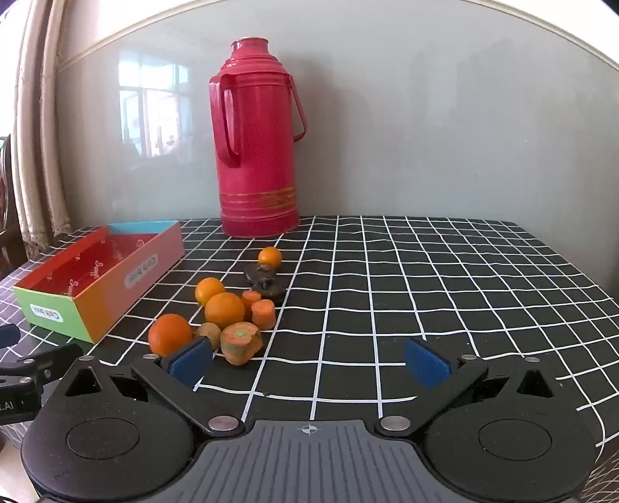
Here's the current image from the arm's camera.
<question>For this image, is the surface at (x=475, y=262) less than 20 cm away from the camera? (yes/no)</question>
<answer>No.</answer>
<question>At what distance from the camera does the surface at (x=152, y=230) appear, in centimetres?</question>
<answer>Roughly 44.4 cm.</answer>
<question>Give the 3D distance separating the surface at (x=152, y=230) and the surface at (x=475, y=262). Give it in centimetres.</question>
<answer>Roughly 52.0 cm.</answer>
<question>Work out how far the surface at (x=295, y=363) is from the camera's viewpoint. Give it in centimetres.</question>
<answer>Roughly 23.2 cm.</answer>
<question>Camera-to-surface at (x=384, y=345) range, in centimetres?</question>
<answer>Roughly 24.7 cm.</answer>
<question>i need the depth for the surface at (x=57, y=274)
Give it in centimetres.</question>
<answer>Roughly 32.4 cm.</answer>
<question>From where this photo was taken, how far away is the surface at (x=486, y=164), in centimetres?</question>
<answer>Roughly 55.0 cm.</answer>
